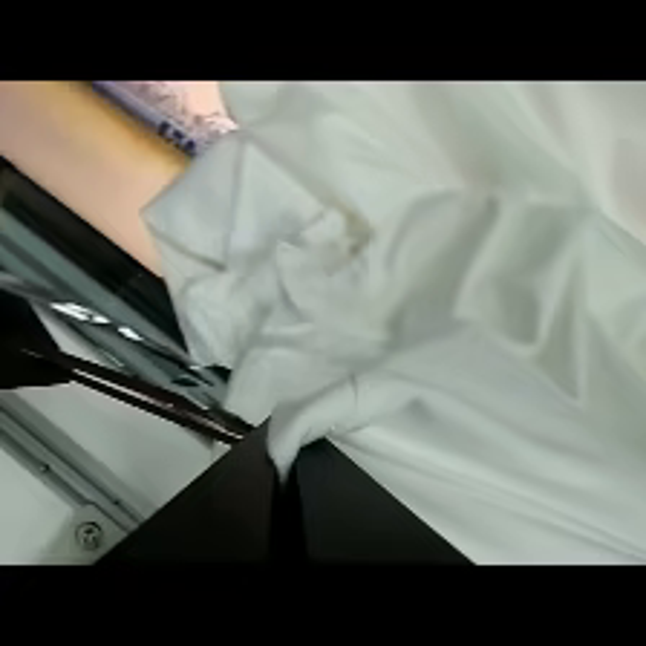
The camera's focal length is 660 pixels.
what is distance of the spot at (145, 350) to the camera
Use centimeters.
~48.9 cm
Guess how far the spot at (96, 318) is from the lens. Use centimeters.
~49.5 cm
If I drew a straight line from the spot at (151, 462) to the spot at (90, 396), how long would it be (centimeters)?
~6.9 cm
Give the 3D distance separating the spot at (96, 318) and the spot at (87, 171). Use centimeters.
~10.7 cm
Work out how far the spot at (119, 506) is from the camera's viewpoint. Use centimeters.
~50.9 cm
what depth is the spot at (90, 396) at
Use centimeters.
~50.3 cm
